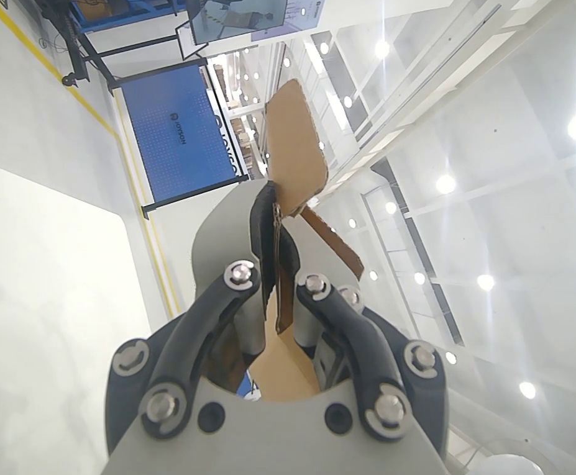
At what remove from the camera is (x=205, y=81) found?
127.17 inches

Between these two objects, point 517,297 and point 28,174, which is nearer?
point 28,174

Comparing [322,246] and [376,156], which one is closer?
[322,246]

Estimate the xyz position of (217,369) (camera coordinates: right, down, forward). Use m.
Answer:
(-0.019, 0.035, 0.081)

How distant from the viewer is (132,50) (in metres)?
2.829

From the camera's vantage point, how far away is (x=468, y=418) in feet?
16.935

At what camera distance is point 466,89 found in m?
4.042

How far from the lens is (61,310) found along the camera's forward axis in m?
0.377

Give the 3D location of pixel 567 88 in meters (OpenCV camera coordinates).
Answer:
(3.193, -1.675, 3.117)

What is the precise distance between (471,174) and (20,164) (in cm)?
503.4

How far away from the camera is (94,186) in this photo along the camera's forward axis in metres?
2.037

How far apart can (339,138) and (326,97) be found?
78.9 centimetres

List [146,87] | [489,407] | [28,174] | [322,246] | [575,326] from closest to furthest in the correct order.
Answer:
1. [322,246]
2. [28,174]
3. [146,87]
4. [575,326]
5. [489,407]

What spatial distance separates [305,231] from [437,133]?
211.70 inches

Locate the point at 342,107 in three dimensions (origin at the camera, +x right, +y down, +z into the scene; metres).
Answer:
(0.998, -2.379, 5.278)

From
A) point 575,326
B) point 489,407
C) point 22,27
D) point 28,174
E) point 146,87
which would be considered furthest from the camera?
point 489,407

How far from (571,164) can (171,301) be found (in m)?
4.743

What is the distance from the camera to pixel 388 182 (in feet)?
18.565

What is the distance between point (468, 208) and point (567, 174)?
133.7 centimetres

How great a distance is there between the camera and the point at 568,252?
3559 millimetres

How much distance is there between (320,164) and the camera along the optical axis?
0.117 metres

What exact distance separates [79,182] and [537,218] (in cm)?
495.7

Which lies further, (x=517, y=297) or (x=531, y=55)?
(x=517, y=297)
